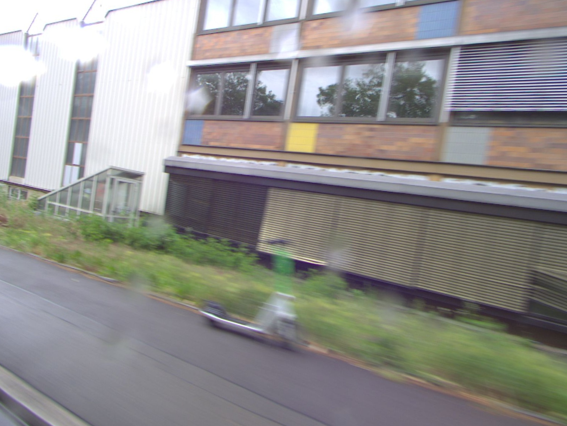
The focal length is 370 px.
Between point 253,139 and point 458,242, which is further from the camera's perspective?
point 253,139

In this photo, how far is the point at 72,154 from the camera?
1911 cm

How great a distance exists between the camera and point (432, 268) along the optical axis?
9.74m

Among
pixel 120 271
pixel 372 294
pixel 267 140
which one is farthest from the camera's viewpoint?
pixel 267 140

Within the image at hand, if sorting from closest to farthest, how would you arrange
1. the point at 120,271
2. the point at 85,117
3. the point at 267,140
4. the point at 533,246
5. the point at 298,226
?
1. the point at 120,271
2. the point at 533,246
3. the point at 298,226
4. the point at 267,140
5. the point at 85,117

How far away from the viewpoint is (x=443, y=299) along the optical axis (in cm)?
964

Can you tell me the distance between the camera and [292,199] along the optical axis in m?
11.8

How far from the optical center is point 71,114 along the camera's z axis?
19.3m

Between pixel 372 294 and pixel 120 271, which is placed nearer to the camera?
pixel 120 271

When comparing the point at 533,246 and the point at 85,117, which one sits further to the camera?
the point at 85,117

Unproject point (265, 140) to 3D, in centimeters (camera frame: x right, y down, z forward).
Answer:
(-67, -248, 1318)

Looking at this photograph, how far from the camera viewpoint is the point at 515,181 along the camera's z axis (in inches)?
376

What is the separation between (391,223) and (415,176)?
1.53 metres

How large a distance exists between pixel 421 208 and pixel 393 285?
7.04ft

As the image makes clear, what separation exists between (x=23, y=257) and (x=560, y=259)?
11.4m

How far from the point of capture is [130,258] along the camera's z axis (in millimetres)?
8032

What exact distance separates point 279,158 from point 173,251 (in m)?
5.09

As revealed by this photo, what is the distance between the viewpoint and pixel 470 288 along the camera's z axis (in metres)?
9.31

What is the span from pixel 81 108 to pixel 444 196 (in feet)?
59.3

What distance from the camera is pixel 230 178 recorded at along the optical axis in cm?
1306

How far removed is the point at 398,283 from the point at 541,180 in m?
4.16

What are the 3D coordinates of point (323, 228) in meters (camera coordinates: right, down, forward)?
(1.19, 0.45, 11.28)

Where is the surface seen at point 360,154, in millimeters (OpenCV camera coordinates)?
(2345, -1726, 11389)
